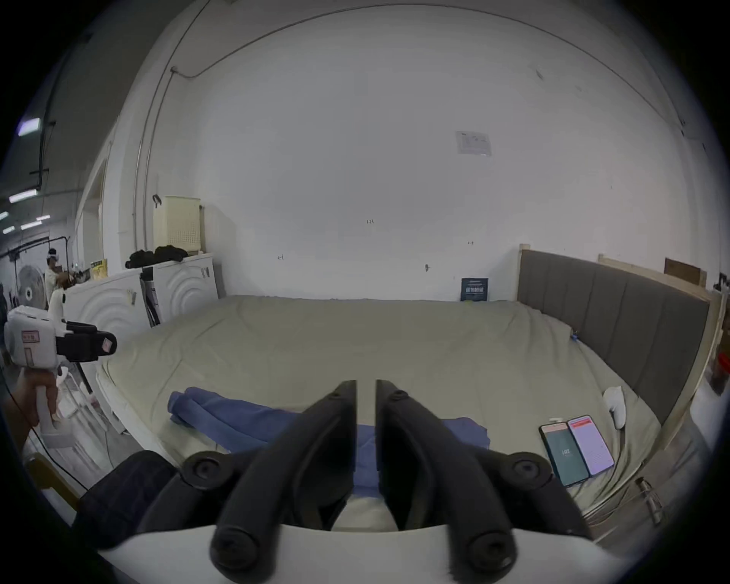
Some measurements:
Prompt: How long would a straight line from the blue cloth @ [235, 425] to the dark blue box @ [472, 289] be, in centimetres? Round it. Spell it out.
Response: one hundred thirty-five centimetres

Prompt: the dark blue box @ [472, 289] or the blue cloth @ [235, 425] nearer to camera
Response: the blue cloth

